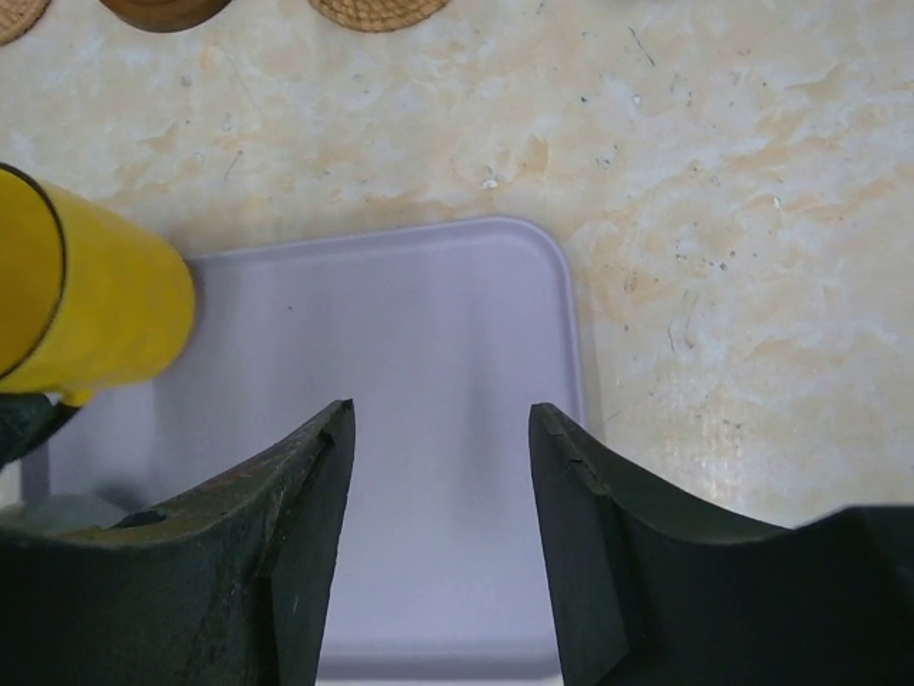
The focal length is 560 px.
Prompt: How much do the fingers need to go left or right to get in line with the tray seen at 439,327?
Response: Looks like 5 millimetres left.

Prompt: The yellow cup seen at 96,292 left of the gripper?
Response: Yep.

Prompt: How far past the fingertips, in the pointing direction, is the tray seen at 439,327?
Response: That'd be 109 millimetres.

